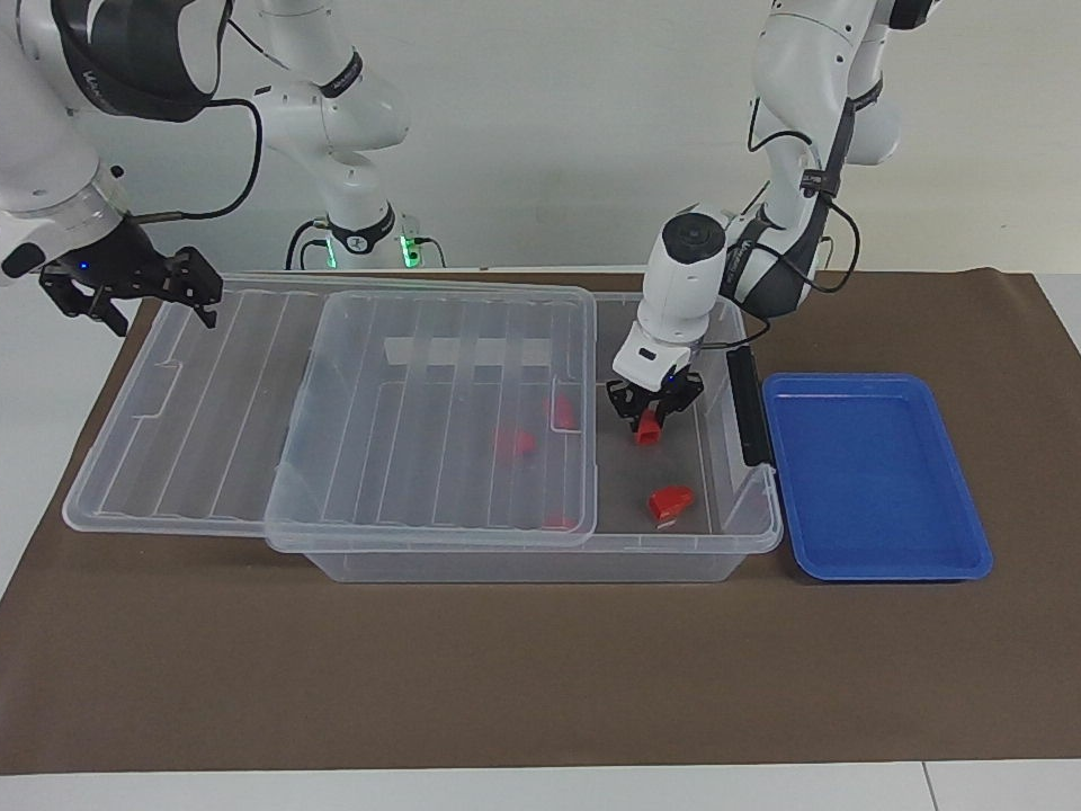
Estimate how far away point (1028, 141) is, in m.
1.78
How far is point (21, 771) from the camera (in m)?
0.77
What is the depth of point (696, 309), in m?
0.78
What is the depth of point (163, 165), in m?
1.73
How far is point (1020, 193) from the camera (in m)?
1.91
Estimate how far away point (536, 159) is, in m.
1.77
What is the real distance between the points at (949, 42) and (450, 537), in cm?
159.7
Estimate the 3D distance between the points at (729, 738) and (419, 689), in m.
0.37
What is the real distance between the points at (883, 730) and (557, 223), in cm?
150.4
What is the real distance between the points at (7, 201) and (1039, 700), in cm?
116.4
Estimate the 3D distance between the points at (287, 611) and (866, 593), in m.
0.75
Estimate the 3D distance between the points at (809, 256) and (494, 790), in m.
0.70
